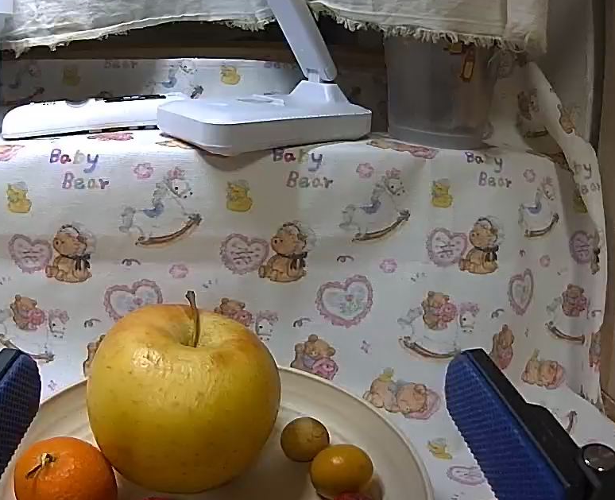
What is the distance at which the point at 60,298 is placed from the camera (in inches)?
10.77

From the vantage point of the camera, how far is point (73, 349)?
281mm

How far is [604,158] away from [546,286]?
105 mm

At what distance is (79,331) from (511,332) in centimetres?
28.7

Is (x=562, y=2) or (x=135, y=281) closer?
(x=135, y=281)

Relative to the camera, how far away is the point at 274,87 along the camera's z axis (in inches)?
14.82

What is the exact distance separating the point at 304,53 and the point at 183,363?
0.741 feet

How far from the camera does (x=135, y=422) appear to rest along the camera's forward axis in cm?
17.5

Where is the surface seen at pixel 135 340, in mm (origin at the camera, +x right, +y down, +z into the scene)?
(-71, 39, 192)

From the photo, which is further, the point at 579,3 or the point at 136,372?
the point at 579,3

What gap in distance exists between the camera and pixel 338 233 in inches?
11.87

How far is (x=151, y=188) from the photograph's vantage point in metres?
0.268

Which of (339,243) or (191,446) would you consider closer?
(191,446)

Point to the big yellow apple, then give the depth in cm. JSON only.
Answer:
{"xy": [183, 401], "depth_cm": 17.8}

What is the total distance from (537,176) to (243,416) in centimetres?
26.7

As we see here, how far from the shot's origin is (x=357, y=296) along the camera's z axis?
0.311 m

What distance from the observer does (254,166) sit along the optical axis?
27.9 centimetres

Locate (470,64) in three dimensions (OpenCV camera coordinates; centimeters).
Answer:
(11.1, -11.9, 29.3)
